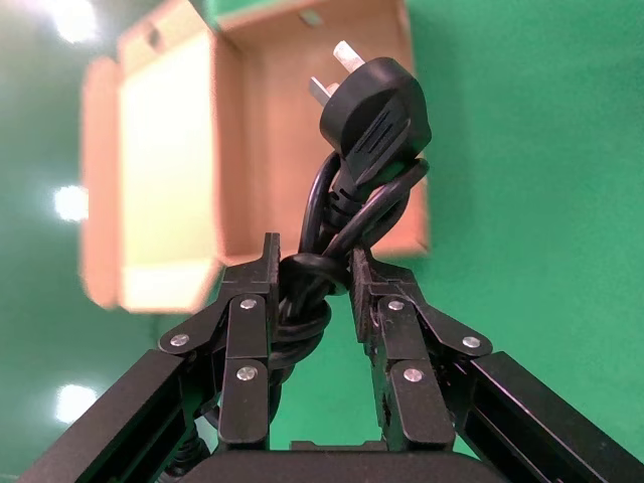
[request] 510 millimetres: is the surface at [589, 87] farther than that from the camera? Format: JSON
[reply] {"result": false}
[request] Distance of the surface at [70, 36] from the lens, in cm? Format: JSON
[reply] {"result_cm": 56.7}
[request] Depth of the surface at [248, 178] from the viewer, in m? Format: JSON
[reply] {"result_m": 0.456}
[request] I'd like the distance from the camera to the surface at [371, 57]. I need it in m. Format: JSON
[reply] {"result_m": 0.427}
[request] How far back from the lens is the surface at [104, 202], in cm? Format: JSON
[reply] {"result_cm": 49.7}
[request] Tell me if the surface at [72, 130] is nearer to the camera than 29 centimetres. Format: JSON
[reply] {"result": false}
